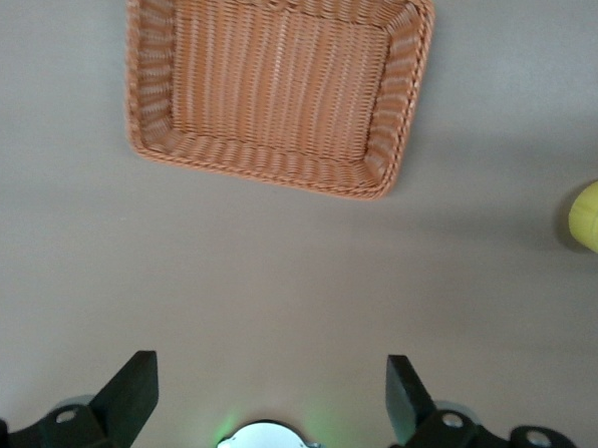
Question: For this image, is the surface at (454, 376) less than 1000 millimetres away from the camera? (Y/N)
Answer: Y.

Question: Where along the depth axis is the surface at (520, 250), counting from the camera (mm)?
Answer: 572 millimetres.

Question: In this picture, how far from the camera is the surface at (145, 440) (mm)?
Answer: 724 millimetres.

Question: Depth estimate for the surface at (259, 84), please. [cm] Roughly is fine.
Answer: 51 centimetres.

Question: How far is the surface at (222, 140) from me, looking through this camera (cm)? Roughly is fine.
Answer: 53 centimetres.

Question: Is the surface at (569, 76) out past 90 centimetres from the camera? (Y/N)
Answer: N.

